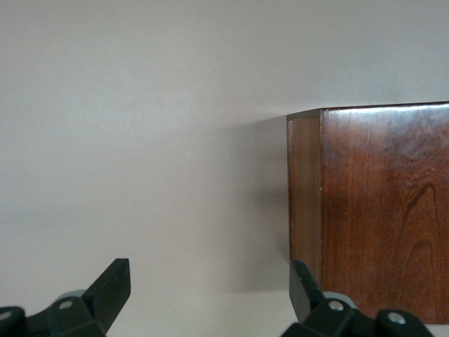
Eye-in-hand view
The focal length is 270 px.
Tell me the sideways offset of the box at pixel <379, 210> relative to the end effector.
a. right: 0.23 meters
b. left: 0.23 meters
a

how much further does the gripper need to advance to be level with the box at pixel <379, 210>
a. 0.47 meters
b. 0.33 meters
c. 0.23 meters
d. 0.16 meters
c

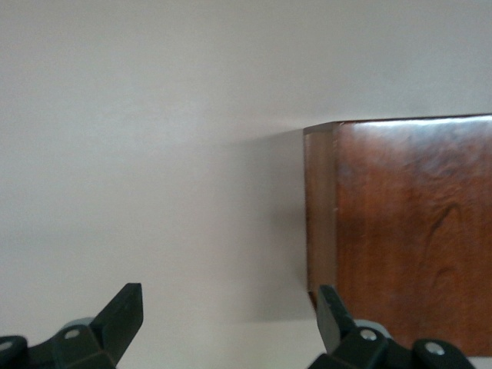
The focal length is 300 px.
Tell me the sideways offset of the box at pixel <399, 230> relative to the end effector.
a. left: 0.21 meters
b. right: 0.21 meters
b

how much further does the gripper need to advance to be level with the box at pixel <399, 230>
a. 0.49 meters
b. 1.06 meters
c. 0.23 meters
d. 0.11 meters
c

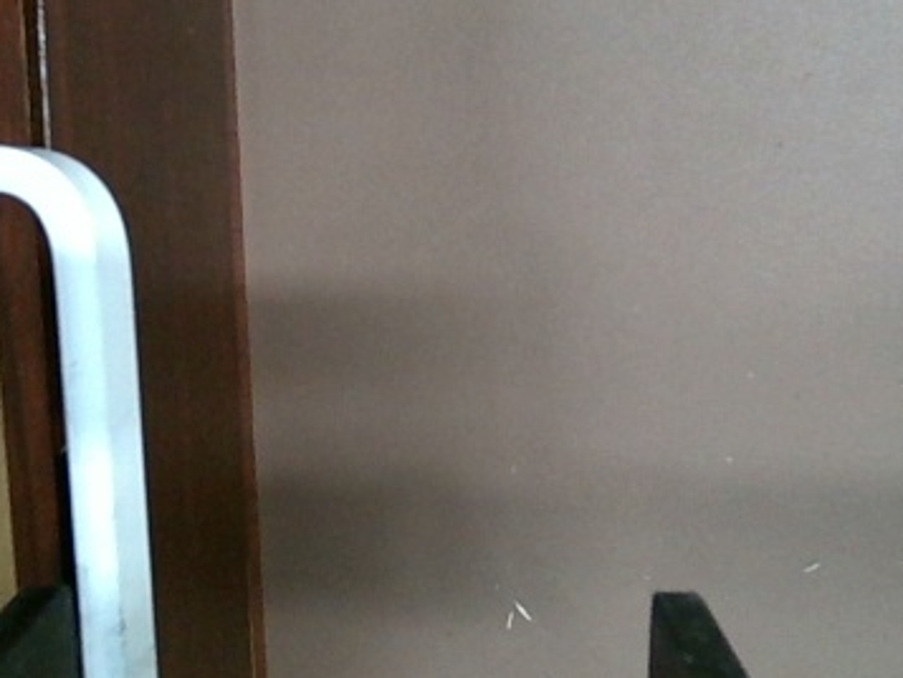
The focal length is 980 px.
Tell me the sideways offset of the handle at pixel <107, 466> relative to the end effector.
a. left: 0.04 meters
b. right: 0.04 meters
a

